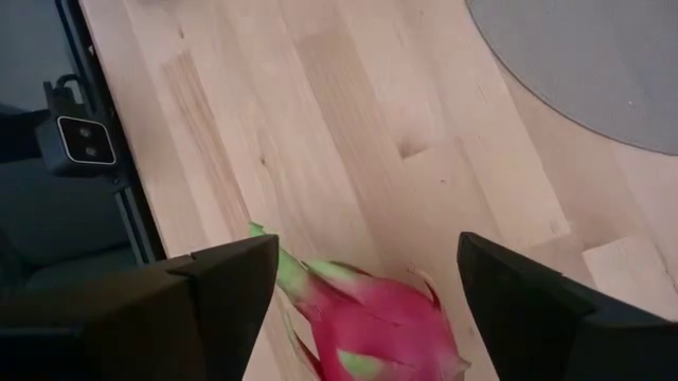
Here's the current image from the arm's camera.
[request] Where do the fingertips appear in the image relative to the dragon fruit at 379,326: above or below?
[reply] The fingertips appear above the dragon fruit at 379,326 in the image.
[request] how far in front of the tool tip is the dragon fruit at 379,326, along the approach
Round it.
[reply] About 7 cm along the axis.
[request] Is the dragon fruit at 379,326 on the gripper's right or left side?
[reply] Should be right.
